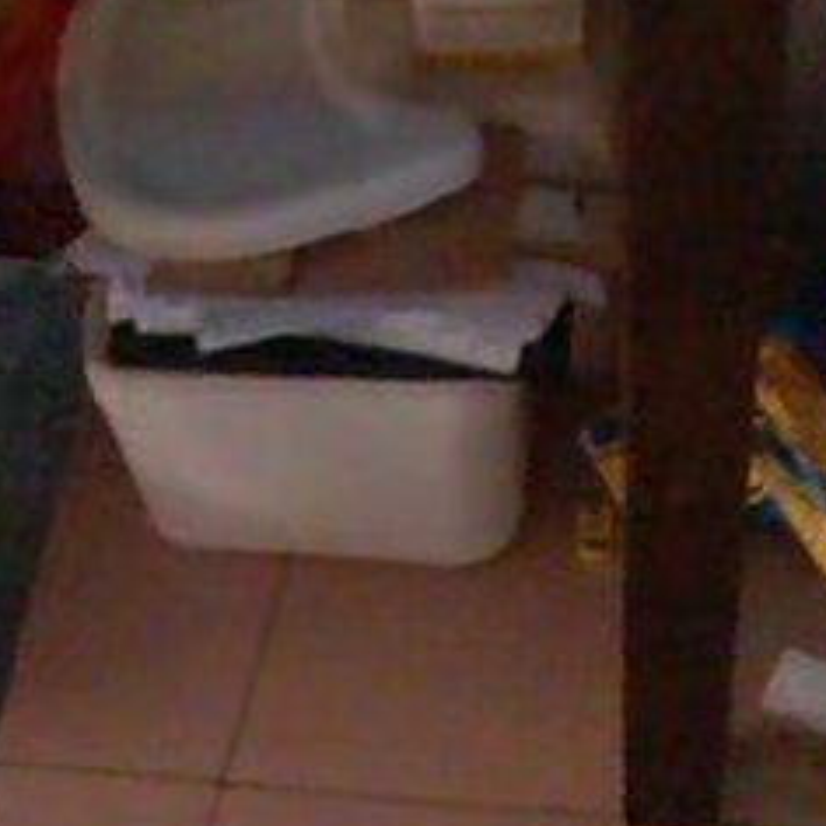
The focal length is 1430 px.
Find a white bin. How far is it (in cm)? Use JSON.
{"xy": [369, 470], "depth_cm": 95.4}
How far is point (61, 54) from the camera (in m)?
1.076
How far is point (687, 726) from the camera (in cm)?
79.8
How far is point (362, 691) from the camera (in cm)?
95.2
